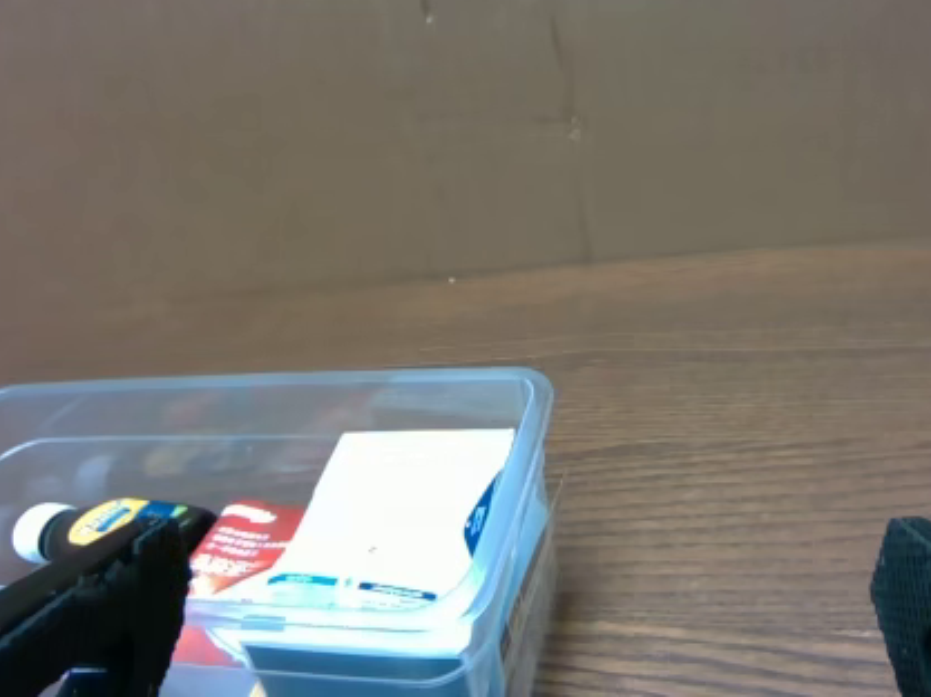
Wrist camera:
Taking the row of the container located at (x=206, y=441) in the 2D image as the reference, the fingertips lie below it.
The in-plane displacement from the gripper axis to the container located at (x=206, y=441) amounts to 6 inches left and 6 inches down.
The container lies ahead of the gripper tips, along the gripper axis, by 9 inches.
